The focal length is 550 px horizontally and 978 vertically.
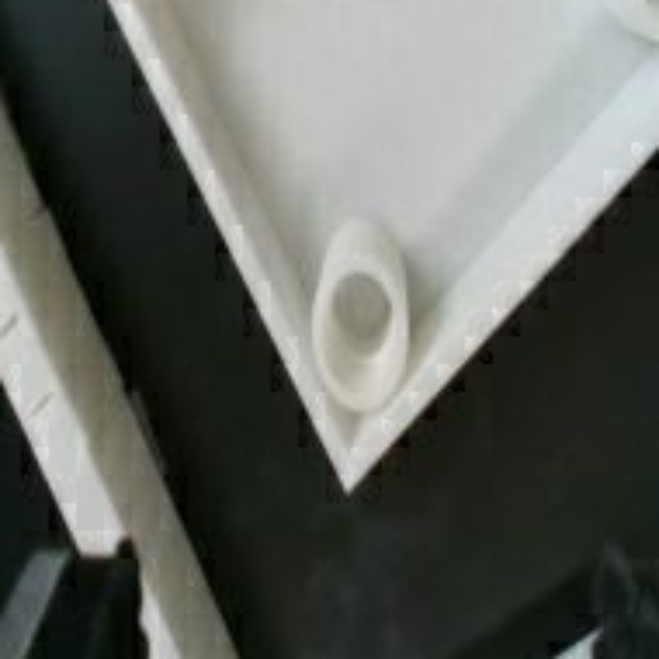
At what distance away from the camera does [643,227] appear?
0.20 meters

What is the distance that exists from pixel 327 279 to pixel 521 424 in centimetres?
8.7

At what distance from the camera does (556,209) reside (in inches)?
7.05

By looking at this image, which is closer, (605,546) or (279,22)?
(279,22)

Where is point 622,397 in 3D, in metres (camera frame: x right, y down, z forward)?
(0.112, 0.014, 0.210)

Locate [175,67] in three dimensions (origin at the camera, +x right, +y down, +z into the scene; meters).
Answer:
(-0.053, -0.050, 0.186)

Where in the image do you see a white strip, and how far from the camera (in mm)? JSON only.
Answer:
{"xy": [43, 372], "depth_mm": 207}

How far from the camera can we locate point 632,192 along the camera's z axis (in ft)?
0.63

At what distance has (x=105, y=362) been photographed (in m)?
0.23

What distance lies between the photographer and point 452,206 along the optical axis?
20.1 cm

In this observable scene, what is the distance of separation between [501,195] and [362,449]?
72mm

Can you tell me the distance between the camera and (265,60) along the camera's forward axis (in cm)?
19.7

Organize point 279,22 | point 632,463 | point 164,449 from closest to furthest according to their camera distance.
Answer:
point 279,22
point 632,463
point 164,449

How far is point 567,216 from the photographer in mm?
172

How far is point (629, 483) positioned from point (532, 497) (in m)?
0.04

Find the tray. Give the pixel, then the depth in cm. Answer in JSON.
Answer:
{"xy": [390, 130], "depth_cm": 19.8}

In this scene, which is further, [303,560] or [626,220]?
[303,560]

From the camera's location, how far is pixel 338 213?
0.21 meters

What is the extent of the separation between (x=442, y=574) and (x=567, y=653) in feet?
0.18
